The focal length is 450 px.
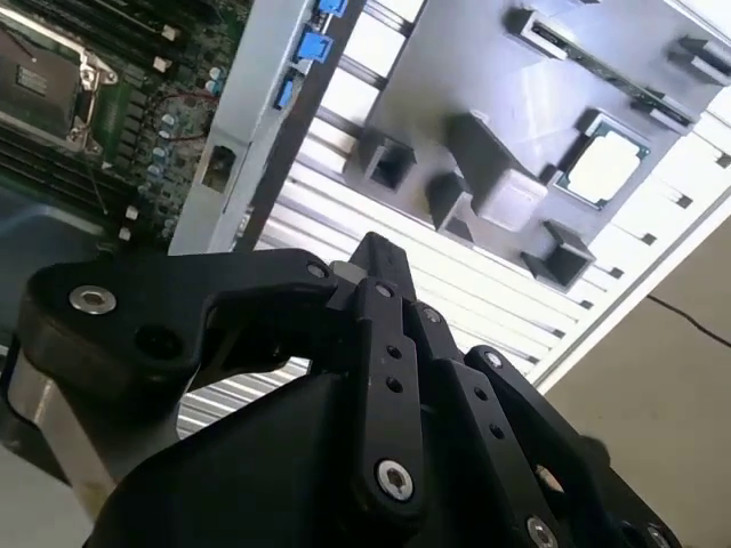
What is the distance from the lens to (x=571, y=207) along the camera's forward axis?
1.218 feet

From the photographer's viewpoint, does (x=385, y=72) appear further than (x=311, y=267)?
Yes

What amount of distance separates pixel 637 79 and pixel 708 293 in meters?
1.41

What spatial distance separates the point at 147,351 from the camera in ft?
0.23

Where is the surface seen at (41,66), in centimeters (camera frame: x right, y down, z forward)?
(-21.8, -14.0, 30.2)

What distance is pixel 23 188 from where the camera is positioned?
1.141 feet

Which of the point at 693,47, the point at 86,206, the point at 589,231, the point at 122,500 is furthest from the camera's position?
the point at 589,231

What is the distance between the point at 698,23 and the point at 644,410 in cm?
174.3

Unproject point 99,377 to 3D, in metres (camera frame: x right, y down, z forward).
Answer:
(-0.038, 0.015, 0.064)

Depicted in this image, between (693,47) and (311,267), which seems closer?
(311,267)

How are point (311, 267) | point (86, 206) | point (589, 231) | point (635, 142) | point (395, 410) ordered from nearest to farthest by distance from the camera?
point (395, 410) < point (311, 267) < point (635, 142) < point (86, 206) < point (589, 231)

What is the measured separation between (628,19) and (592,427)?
1.78 metres

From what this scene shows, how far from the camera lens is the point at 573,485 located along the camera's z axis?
0.09 m

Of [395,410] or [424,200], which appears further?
[424,200]

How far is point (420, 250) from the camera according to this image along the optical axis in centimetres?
40.3

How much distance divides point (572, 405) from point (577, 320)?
1432 millimetres

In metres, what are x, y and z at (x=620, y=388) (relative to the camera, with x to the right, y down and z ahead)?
(0.928, 0.419, 1.622)

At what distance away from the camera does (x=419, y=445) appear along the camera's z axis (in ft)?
0.23

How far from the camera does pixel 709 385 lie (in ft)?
5.26

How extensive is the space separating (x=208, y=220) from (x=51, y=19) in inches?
8.35

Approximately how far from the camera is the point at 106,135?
327mm

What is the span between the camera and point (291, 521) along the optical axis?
58 mm

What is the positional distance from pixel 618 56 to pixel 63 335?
370mm
